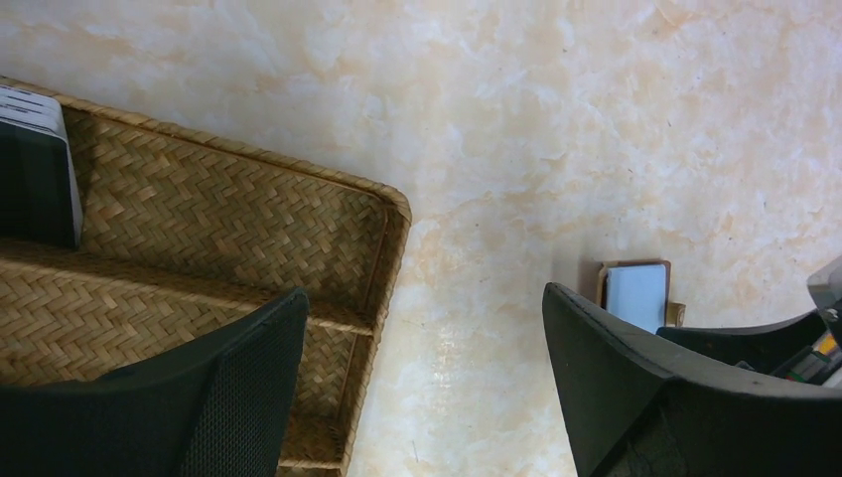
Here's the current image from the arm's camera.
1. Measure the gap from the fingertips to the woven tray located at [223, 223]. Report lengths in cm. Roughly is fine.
19 cm
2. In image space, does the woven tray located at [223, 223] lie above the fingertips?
yes
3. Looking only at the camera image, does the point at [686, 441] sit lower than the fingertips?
yes
